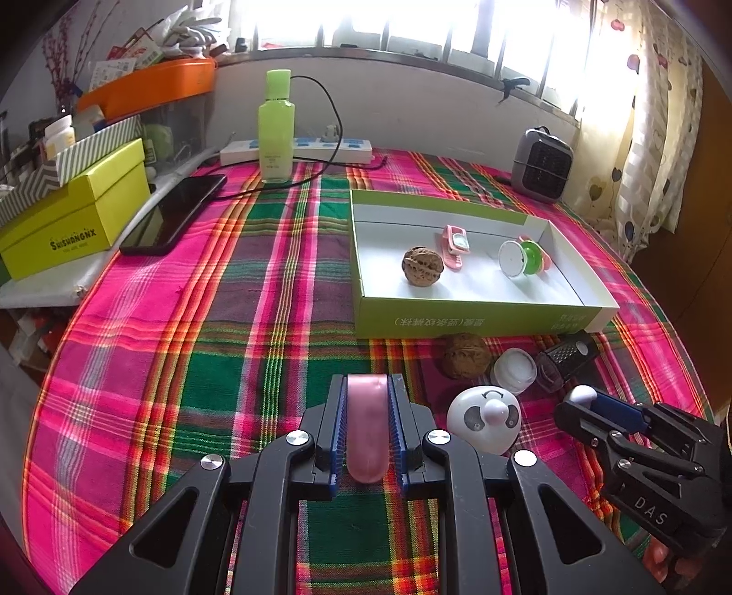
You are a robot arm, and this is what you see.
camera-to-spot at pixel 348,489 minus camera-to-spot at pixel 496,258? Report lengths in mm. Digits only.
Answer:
-144
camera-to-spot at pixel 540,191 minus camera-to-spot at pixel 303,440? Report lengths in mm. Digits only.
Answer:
343
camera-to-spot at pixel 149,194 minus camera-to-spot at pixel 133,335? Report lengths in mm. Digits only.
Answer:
150
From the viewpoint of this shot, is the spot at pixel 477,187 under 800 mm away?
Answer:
Yes
